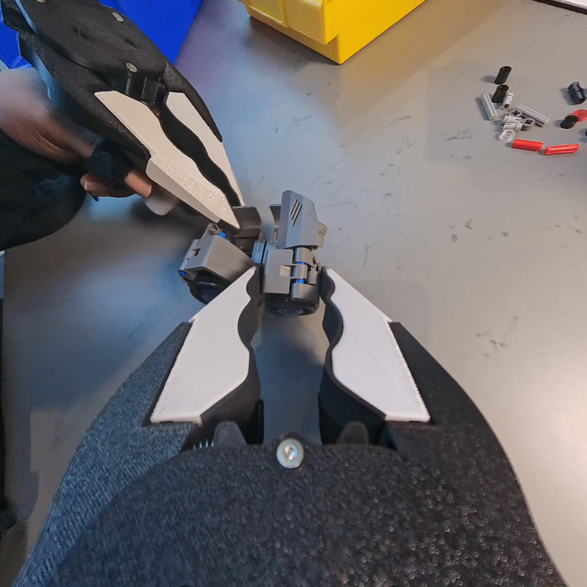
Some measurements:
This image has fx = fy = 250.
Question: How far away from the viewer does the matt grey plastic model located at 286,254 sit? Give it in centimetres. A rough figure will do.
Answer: I'd say 13 centimetres.

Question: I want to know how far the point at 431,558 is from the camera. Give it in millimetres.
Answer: Roughly 39 millimetres from the viewpoint.

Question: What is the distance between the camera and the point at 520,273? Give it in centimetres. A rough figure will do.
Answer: About 14 centimetres.

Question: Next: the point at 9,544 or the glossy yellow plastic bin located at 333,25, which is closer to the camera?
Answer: I'd say the point at 9,544.

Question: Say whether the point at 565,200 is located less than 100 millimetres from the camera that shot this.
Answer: No

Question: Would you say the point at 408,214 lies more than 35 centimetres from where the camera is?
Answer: No

